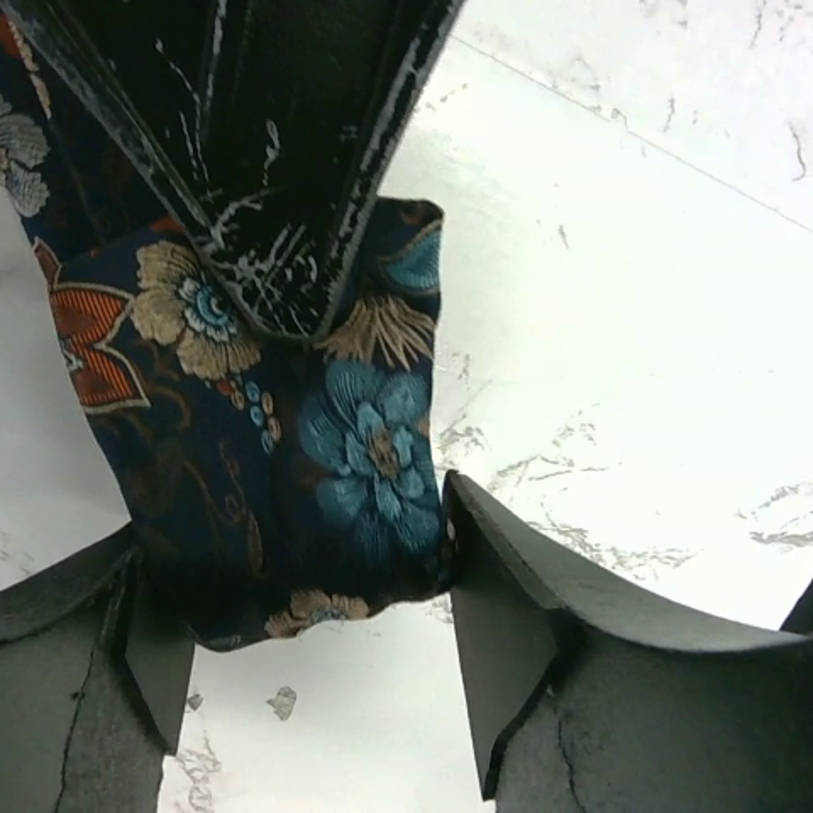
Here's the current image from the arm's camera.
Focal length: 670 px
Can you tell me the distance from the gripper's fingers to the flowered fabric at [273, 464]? About 1.6 inches.
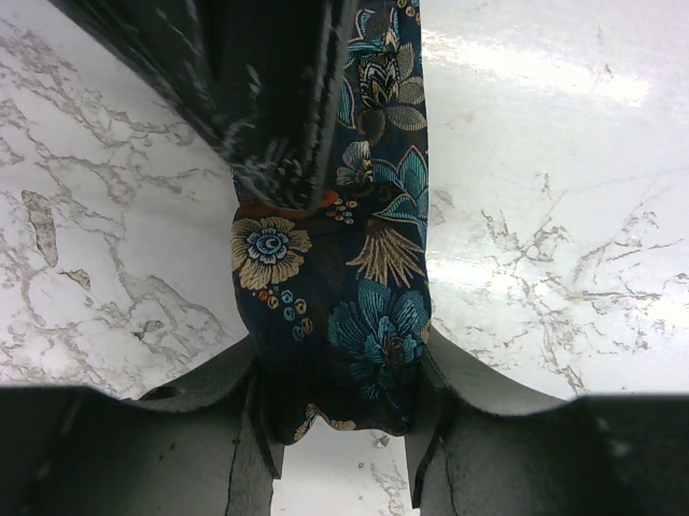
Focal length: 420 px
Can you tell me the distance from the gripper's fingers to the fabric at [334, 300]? About 2.3 inches.
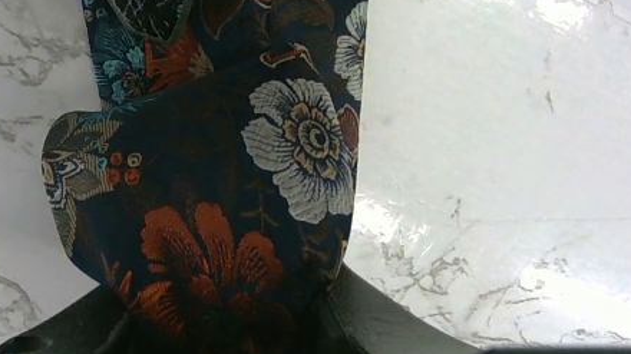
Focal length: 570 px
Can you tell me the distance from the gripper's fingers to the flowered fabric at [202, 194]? About 2.1 inches.
